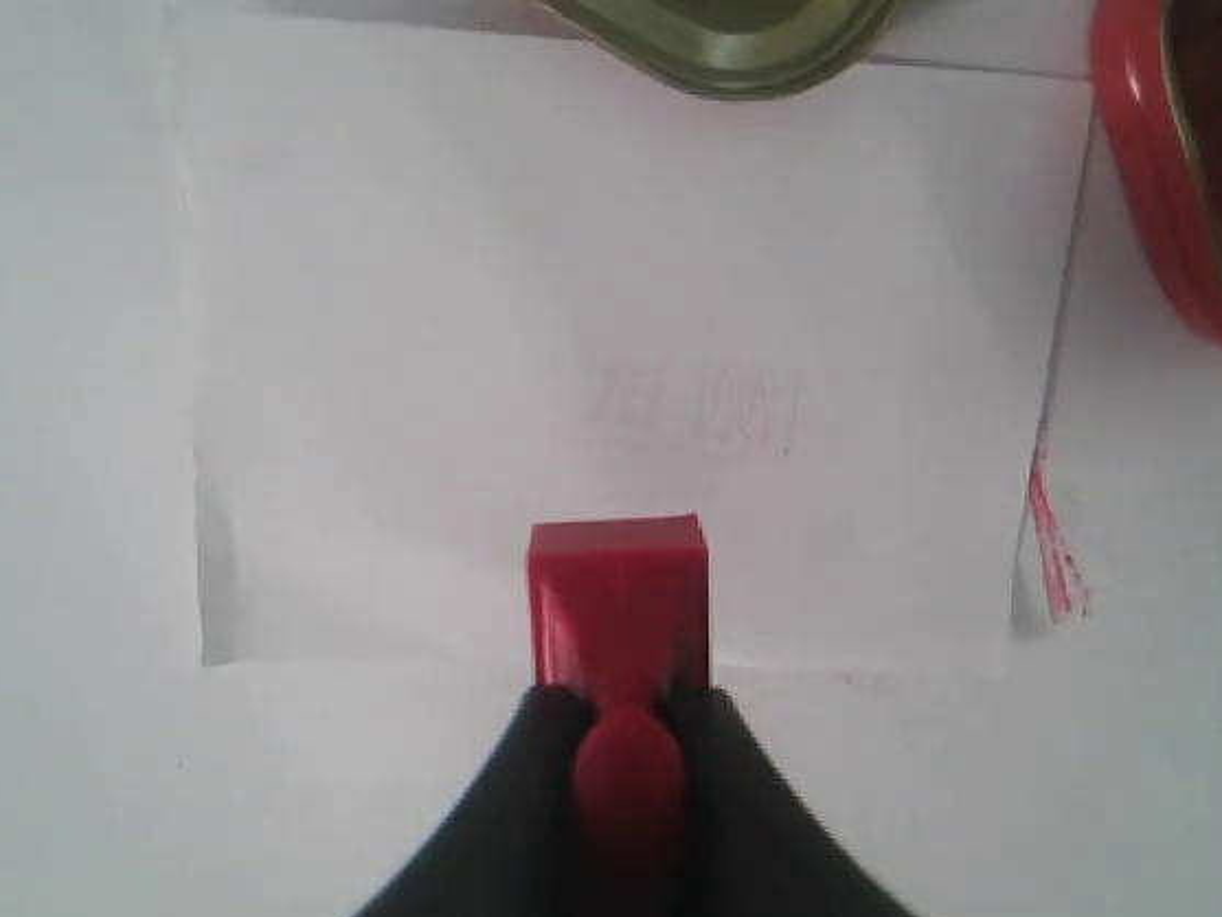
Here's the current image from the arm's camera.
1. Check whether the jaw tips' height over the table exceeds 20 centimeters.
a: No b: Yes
a
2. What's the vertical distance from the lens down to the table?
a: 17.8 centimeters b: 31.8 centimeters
a
